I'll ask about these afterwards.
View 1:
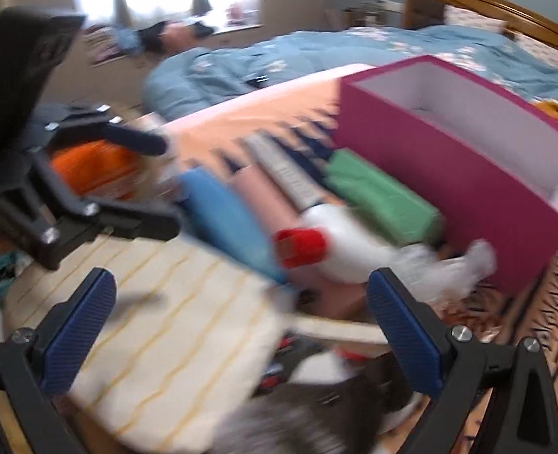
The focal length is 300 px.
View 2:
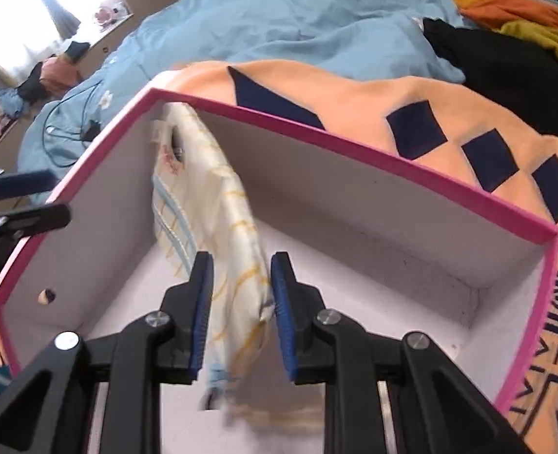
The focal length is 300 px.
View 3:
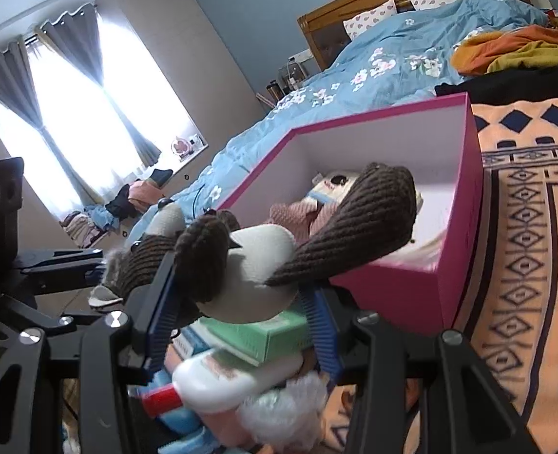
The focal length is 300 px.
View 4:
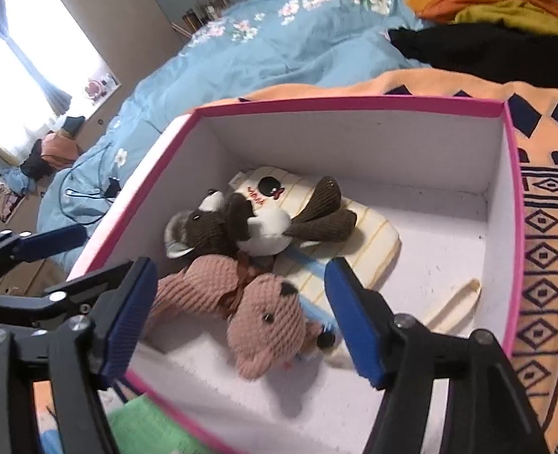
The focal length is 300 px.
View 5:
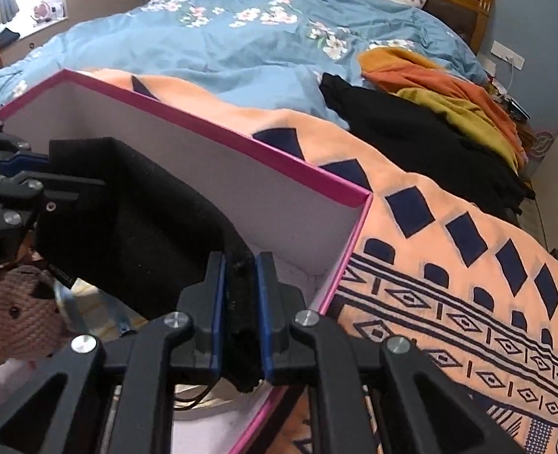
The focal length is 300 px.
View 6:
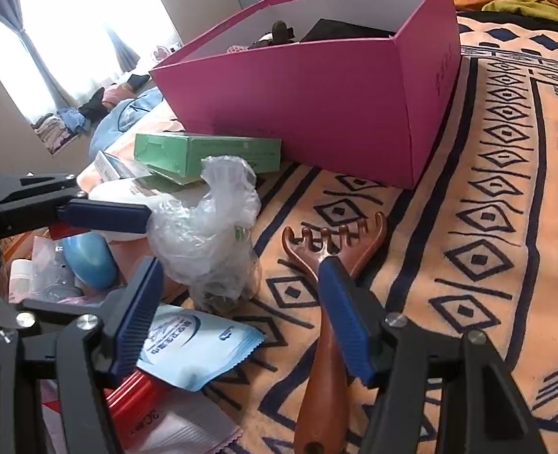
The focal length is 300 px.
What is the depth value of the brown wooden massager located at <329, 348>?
The distance between the lens and the brown wooden massager located at <329, 348> is 142 millimetres.
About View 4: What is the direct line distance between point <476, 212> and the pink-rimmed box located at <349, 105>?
From point <476, 212> to the pink-rimmed box located at <349, 105> it is 148 millimetres.
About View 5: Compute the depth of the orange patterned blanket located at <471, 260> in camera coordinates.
The depth of the orange patterned blanket located at <471, 260> is 283 millimetres.
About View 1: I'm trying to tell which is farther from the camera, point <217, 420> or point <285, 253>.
Ranking point <217, 420> and point <285, 253> by depth, the farther comes out as point <285, 253>.
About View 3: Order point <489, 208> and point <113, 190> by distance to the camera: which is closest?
Between point <489, 208> and point <113, 190>, the lens is nearest to point <489, 208>.
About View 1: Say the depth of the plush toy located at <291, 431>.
The plush toy located at <291, 431> sits 91 millimetres from the camera.
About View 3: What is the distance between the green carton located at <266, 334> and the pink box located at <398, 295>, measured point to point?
The green carton located at <266, 334> and the pink box located at <398, 295> are 104 millimetres apart.
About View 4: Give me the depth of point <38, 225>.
The depth at point <38, 225> is 839 millimetres.
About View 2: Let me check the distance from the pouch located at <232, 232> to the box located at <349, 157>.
Taking depth into account, the pouch located at <232, 232> and the box located at <349, 157> are 73 millimetres apart.
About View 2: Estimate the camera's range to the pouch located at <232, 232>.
The distance from the camera to the pouch located at <232, 232> comes out to 123 millimetres.
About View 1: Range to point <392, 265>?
The range from the camera to point <392, 265> is 195 millimetres.
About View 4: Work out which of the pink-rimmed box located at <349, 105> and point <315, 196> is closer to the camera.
When the pink-rimmed box located at <349, 105> and point <315, 196> are compared by distance to the camera, the closer is the pink-rimmed box located at <349, 105>.
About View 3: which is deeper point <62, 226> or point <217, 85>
Between point <62, 226> and point <217, 85>, the one lying at greater depth is point <217, 85>.
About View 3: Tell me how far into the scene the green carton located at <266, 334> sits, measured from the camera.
The green carton located at <266, 334> lies at roughly 228 millimetres from the camera.
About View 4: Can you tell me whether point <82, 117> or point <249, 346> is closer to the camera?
Point <82, 117> and point <249, 346> differ in depth, and the closer of them is point <249, 346>.
